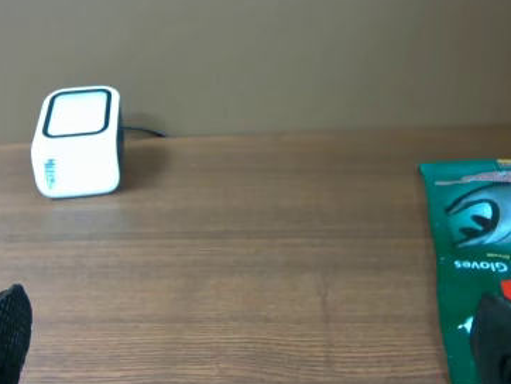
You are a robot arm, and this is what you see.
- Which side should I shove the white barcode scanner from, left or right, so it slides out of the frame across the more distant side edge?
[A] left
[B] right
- [A]
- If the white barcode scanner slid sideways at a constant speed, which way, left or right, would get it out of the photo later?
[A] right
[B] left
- [A]
